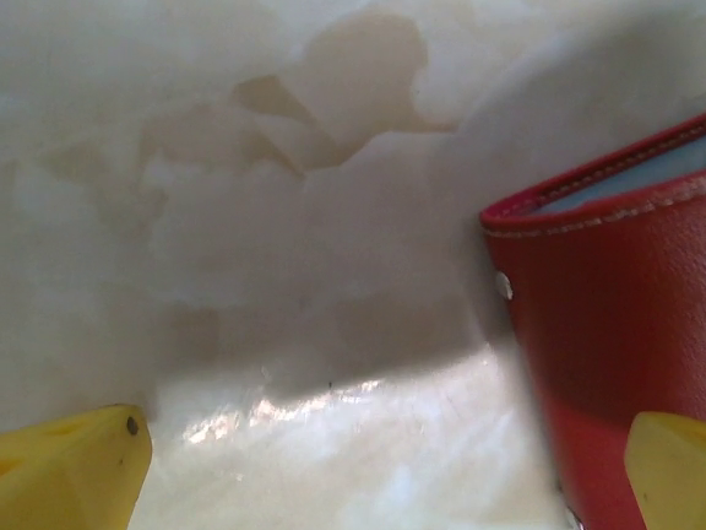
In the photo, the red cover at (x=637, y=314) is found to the right of the gripper.
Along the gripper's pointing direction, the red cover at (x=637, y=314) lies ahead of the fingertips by 0.01 meters.
